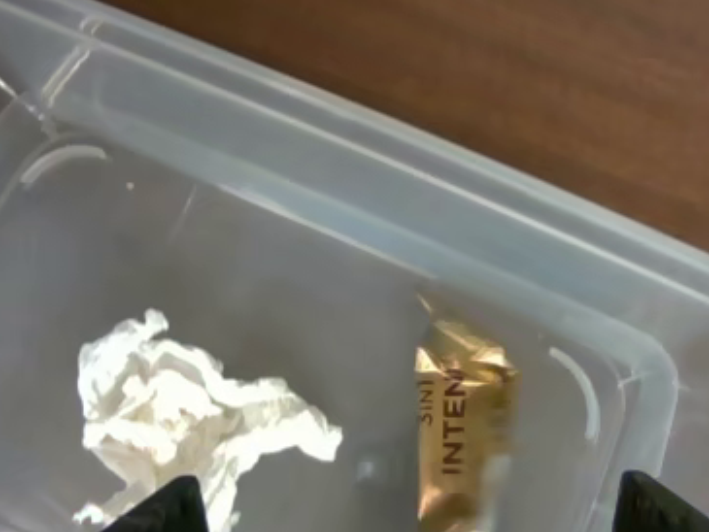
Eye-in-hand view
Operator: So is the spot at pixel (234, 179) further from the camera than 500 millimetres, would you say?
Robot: No
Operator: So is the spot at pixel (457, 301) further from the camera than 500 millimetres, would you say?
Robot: No
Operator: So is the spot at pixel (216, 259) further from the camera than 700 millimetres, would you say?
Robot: No
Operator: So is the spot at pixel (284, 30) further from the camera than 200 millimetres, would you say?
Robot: Yes
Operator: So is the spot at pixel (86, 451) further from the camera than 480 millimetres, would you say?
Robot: No
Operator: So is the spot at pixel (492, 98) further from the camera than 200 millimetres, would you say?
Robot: Yes
